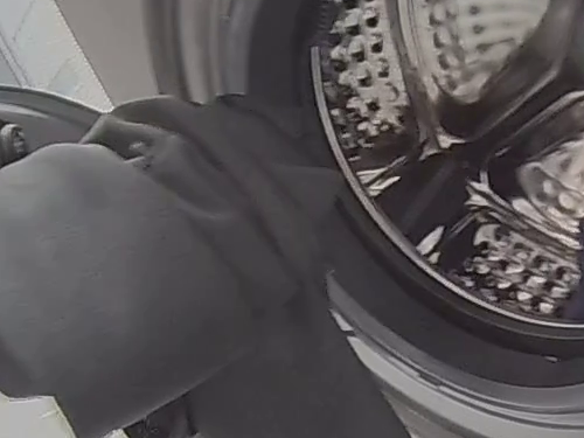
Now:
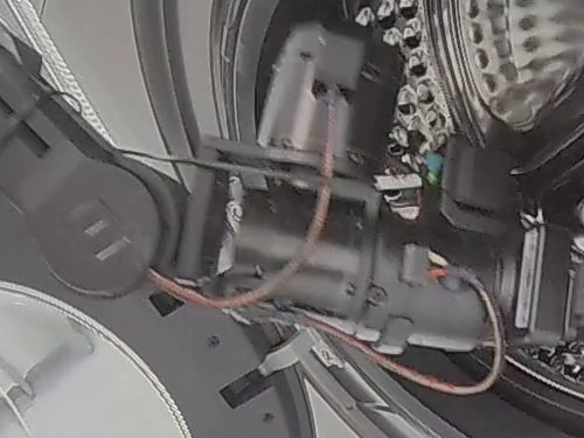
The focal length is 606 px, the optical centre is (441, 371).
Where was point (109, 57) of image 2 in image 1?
[113, 19]
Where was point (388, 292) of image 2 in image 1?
moved
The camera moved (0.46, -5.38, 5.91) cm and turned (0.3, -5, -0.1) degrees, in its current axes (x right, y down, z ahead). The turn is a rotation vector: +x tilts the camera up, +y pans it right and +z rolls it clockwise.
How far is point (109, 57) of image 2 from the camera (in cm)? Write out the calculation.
Match in image 1: (113, 19)
Lens distortion: too large to triangulate
Depth ≈ 32.1 cm
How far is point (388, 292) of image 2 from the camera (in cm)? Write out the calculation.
Match in image 1: it moved, so can't triangulate
Depth ≈ 23.9 cm
